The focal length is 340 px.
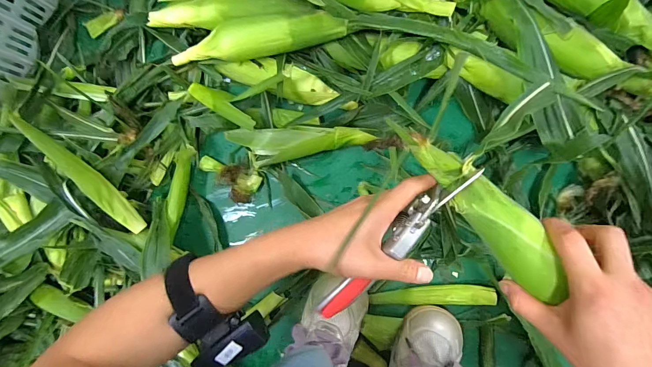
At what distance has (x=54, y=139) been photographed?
51.4 cm

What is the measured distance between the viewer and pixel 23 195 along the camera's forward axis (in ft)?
1.73

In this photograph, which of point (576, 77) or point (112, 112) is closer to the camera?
point (576, 77)

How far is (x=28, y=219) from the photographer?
52.3 centimetres

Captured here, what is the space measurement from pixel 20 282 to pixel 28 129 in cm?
23.7

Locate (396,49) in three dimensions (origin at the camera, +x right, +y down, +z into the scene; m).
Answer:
(0.104, -0.198, 0.495)

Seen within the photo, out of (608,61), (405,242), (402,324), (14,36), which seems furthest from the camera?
(14,36)

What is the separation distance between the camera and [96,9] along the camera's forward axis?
24.81 inches

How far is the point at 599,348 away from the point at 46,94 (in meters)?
0.78

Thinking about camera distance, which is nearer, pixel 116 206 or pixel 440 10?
pixel 440 10

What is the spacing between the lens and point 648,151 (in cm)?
40.7

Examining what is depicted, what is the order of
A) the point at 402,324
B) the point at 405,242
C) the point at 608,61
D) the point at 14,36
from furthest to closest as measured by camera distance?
the point at 14,36
the point at 402,324
the point at 608,61
the point at 405,242

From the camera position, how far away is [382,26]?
18.29 inches

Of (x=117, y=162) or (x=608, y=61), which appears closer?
(x=608, y=61)

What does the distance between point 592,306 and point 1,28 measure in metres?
0.89

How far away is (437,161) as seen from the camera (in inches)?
11.52

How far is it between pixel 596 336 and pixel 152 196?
2.026 ft

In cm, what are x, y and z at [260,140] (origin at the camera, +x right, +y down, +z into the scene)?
(-10.5, -6.8, 53.8)

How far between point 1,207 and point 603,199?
0.87m

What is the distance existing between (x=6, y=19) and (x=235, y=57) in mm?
420

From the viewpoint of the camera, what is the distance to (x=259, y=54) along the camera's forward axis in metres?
0.51

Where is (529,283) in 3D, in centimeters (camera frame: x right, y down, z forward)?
(17.1, 8.4, 28.3)

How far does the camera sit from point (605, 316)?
0.24 m
